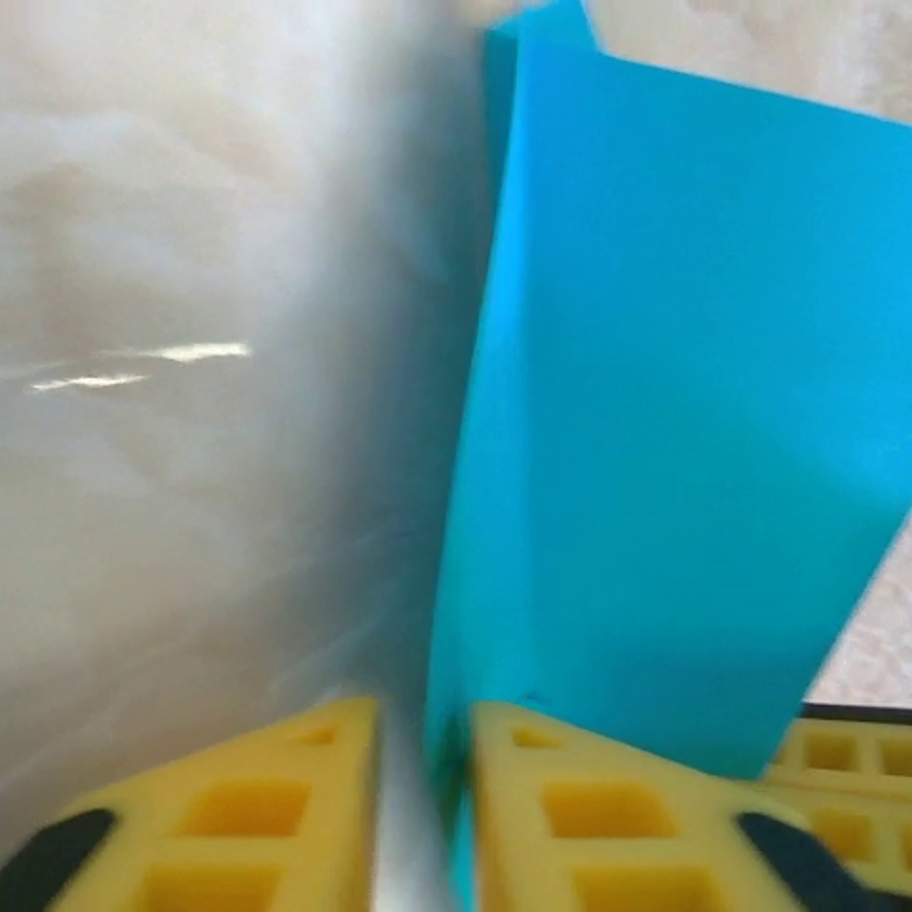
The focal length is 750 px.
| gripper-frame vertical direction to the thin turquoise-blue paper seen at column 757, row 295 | Up |
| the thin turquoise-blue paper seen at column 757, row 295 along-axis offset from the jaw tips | 3 cm |
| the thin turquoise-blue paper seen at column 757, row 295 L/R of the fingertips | Right |
